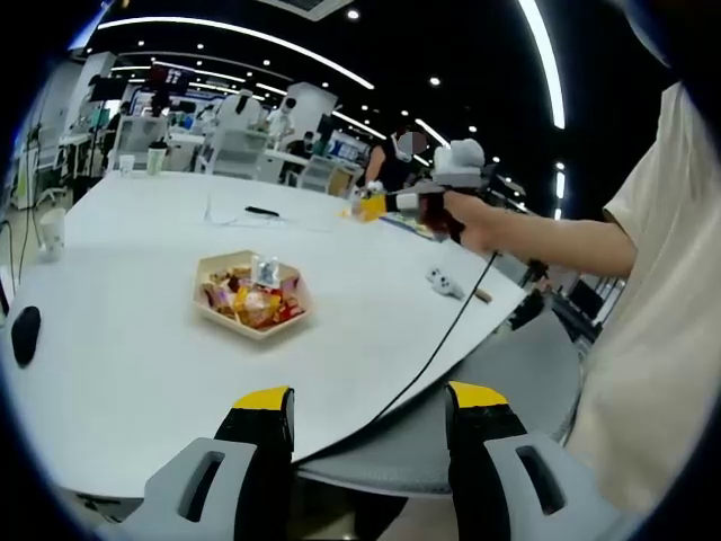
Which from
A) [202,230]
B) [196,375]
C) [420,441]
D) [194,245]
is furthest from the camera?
[202,230]

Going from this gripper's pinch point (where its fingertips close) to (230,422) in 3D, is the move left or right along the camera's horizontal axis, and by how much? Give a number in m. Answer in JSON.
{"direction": "left", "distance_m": 0.048}

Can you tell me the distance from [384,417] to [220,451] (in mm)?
282

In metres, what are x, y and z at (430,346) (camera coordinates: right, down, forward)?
(0.136, 0.145, 0.469)

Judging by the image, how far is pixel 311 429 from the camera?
22.5 cm

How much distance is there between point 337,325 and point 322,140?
13.761ft

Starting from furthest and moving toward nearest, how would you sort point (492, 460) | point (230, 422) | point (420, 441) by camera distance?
point (420, 441) > point (230, 422) > point (492, 460)

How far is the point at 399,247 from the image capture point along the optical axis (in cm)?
100.4

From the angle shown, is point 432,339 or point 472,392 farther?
point 432,339

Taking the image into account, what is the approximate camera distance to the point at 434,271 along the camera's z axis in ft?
2.633

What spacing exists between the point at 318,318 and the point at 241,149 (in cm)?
184.2

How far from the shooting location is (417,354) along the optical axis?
0.428 metres

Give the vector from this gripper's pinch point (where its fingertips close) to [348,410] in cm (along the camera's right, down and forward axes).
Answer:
(-1.8, 12.0, 14.5)

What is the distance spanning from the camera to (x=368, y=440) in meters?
0.243

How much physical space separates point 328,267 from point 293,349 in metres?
0.292

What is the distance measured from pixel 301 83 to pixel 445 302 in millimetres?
6265

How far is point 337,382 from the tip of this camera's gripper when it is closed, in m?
0.205

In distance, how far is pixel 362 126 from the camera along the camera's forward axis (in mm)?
4961

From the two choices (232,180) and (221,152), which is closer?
(232,180)

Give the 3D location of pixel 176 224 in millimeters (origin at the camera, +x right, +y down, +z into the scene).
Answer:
(-465, -127, 444)

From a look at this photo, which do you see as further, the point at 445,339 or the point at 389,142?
the point at 389,142

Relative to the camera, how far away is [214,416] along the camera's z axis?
7.23 inches

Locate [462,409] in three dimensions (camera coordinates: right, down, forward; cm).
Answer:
(4.0, 5.5, 8.1)

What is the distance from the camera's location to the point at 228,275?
14.63 inches

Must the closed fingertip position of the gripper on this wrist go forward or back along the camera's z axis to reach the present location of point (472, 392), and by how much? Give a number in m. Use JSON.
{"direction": "back", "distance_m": 0.032}

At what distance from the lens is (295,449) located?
0.196 m

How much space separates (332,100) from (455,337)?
633.4cm
